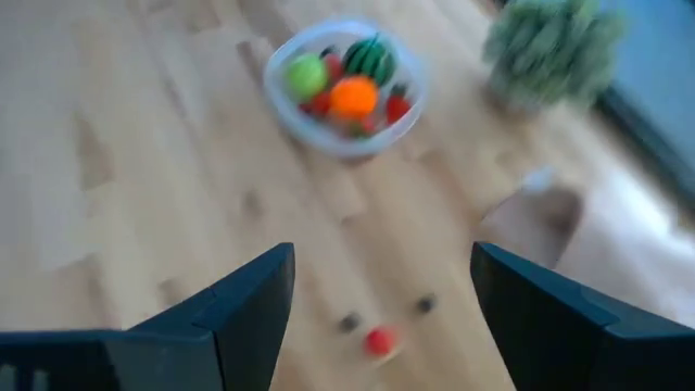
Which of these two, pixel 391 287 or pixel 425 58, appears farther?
pixel 425 58

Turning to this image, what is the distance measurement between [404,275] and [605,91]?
0.415m

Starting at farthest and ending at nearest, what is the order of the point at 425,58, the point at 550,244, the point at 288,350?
the point at 425,58 → the point at 550,244 → the point at 288,350

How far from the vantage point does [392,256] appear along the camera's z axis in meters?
0.374

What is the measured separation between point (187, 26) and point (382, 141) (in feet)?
1.010

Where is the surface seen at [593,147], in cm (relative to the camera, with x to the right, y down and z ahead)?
(32.0, -6.7, 46.7)

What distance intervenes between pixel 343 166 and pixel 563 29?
0.896ft

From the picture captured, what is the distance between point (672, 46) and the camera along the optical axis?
0.576 metres

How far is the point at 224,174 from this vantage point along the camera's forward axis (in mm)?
386

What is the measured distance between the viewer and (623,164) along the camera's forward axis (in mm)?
462

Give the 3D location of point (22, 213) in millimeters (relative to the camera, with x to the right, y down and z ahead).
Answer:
(-328, 16, 343)

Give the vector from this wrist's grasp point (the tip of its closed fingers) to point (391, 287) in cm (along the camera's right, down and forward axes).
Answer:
(2.7, 7.4, 25.2)

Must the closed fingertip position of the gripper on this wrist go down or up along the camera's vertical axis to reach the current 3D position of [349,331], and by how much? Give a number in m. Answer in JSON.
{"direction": "down", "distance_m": 0.111}

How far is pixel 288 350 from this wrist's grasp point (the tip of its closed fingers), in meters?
0.260

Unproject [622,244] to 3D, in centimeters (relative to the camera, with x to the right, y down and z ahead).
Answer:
(30.4, 5.4, 39.5)

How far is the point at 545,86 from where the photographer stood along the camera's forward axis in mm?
393

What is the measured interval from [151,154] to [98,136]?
6.3cm

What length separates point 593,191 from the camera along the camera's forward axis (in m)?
0.438

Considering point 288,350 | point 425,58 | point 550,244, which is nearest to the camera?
point 288,350

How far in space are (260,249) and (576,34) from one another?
39.3cm

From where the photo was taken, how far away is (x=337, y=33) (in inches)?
17.61

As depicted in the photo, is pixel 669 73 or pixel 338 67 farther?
pixel 669 73

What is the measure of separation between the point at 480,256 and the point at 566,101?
1.627 ft

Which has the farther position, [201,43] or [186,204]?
[201,43]

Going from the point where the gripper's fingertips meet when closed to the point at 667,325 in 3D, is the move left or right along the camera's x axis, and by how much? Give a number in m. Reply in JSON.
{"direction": "right", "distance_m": 0.043}

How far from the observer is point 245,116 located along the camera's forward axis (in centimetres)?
41.7

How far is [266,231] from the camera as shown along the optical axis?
0.367 m
